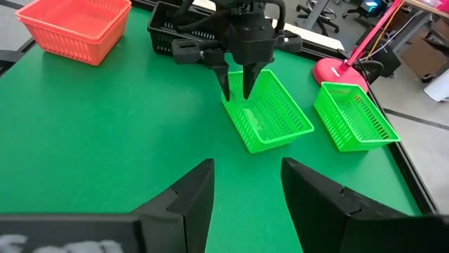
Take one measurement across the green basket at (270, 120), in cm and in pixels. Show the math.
Actual size ≈ 10.9 cm
Opposite edges: (233, 123), (287, 93)
Size in pixels = sqrt((287 - 233)^2 + (123 - 93)^2) = 62 px
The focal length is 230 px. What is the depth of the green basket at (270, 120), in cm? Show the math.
Distance = focal length * actual size / size in pixels = 230 * 10.9 / 62 = 40.4 cm
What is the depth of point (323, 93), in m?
0.450
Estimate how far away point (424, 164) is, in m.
1.740
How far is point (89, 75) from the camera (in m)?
0.366
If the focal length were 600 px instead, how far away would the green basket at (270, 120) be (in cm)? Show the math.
Distance = focal length * actual size / size in pixels = 600 * 10.9 / 62 = 105.5 cm
